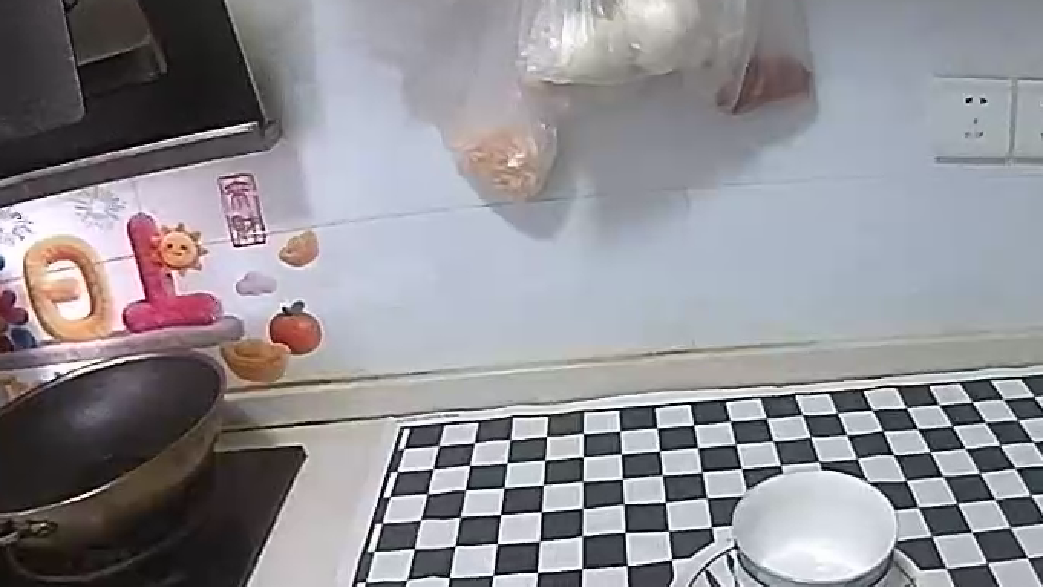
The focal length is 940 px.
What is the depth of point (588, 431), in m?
0.97
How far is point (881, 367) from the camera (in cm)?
101.7
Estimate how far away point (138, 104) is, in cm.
79.0
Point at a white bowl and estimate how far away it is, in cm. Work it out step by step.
Position in the image: (812, 534)
Endpoints: (730, 525), (893, 545)
Size in the image = sqrt((893 - 730)^2 + (545 - 525)^2) = 164 px
Physical size ≈ 11.4 cm
Distance from the camera = focal length * physical size / size in the image = 940 * 11.4 / 164 = 65.3 cm
